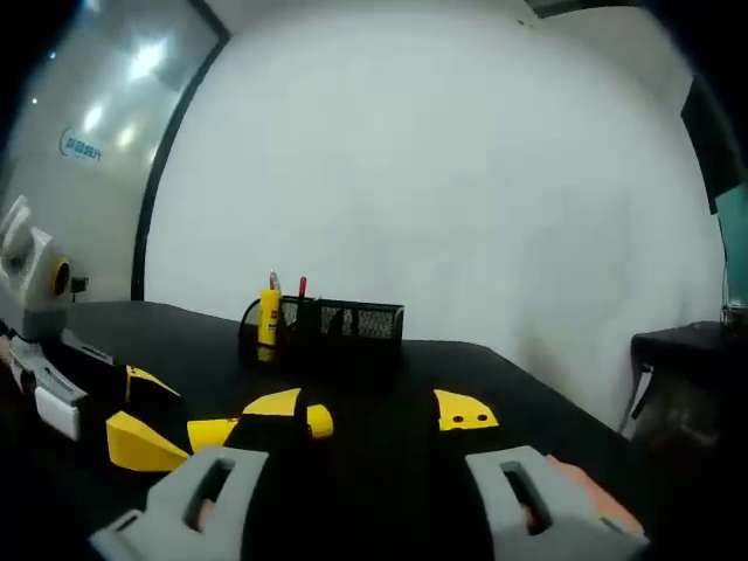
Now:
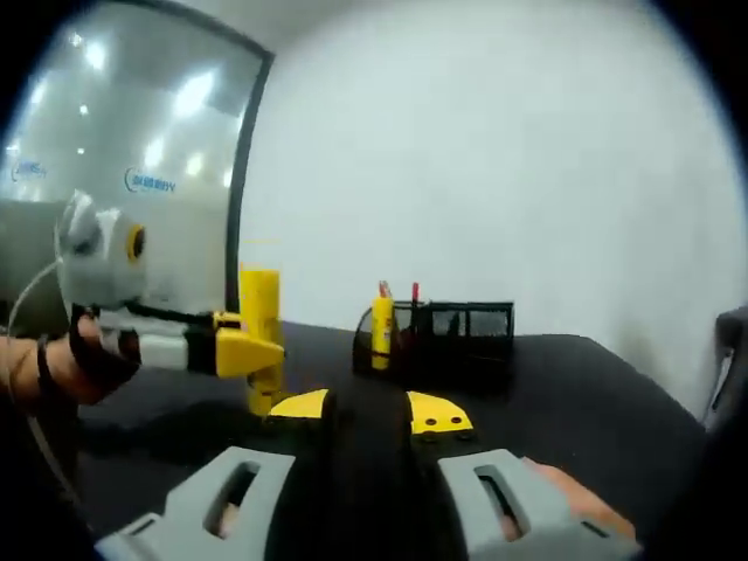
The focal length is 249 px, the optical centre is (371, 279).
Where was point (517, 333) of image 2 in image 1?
[405, 337]
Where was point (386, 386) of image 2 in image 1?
[271, 379]
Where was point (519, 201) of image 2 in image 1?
[424, 212]
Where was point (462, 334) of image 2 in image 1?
[347, 333]
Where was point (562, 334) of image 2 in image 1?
[458, 342]
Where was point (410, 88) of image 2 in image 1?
[344, 90]
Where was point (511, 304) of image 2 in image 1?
[400, 306]
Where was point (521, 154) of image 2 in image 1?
[436, 168]
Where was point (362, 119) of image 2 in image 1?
[290, 114]
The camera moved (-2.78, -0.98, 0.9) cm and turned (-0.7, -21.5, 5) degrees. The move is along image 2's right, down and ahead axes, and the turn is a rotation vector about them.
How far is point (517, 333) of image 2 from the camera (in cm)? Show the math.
Match in image 1: (405, 337)
Lens distortion: too large to triangulate
Depth by eye ≈ 50.6 cm
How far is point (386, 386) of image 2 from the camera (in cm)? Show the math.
Match in image 1: (271, 379)
Lens distortion: too large to triangulate
Depth by eye ≈ 30.7 cm
